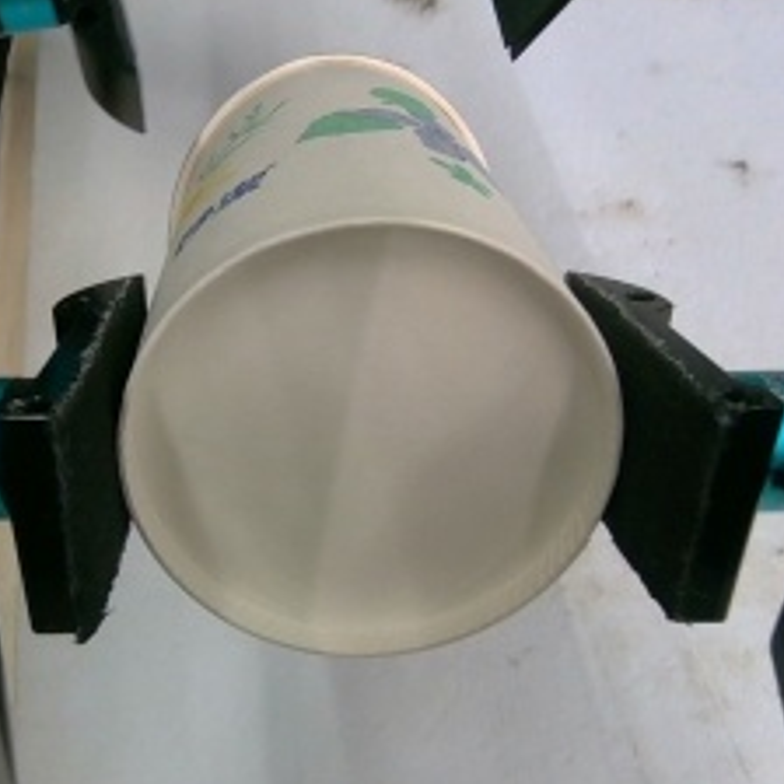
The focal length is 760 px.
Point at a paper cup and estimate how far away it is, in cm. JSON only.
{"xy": [369, 435], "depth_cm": 8.3}
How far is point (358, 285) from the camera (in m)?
0.077
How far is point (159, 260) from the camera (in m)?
0.255
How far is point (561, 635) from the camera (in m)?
0.188
